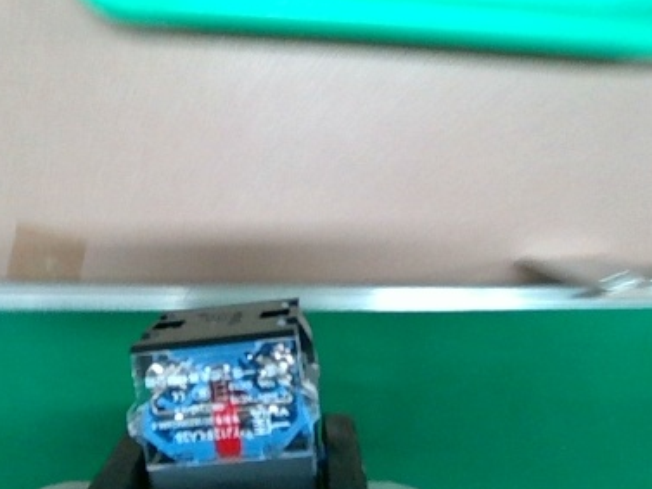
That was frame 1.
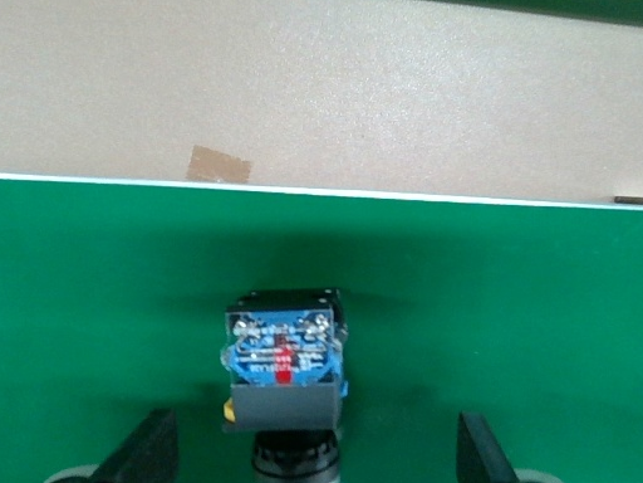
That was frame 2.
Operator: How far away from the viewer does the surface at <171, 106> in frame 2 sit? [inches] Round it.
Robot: ~9 inches
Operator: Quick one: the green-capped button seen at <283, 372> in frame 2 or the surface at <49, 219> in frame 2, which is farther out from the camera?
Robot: The surface at <49, 219> in frame 2
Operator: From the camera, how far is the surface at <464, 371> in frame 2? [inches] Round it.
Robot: ~7 inches
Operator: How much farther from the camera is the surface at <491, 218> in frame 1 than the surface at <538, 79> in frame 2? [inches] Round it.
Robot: 2 inches
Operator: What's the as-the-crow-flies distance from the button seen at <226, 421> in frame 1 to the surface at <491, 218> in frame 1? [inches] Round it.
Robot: ~7 inches
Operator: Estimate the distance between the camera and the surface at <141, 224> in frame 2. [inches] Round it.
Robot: ~7 inches
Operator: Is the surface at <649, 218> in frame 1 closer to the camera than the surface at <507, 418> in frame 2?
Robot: No
